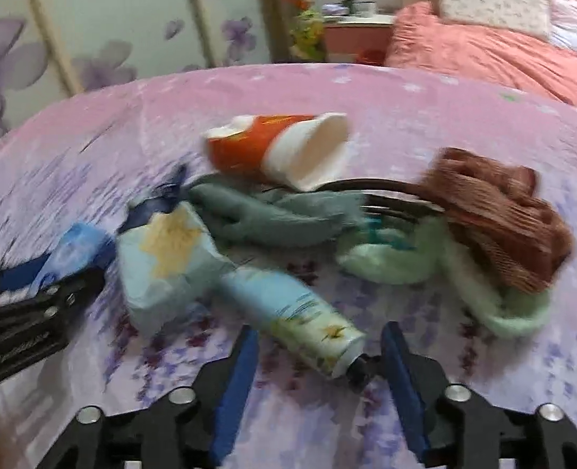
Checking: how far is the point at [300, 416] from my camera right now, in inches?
4.8

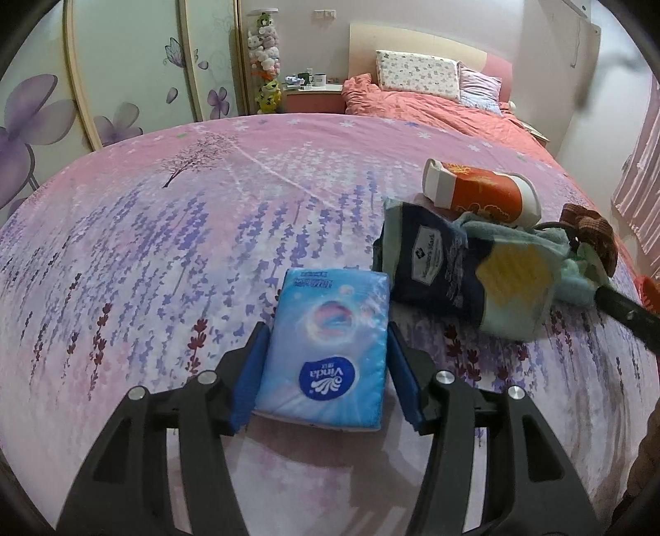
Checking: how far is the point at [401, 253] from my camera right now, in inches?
4.9

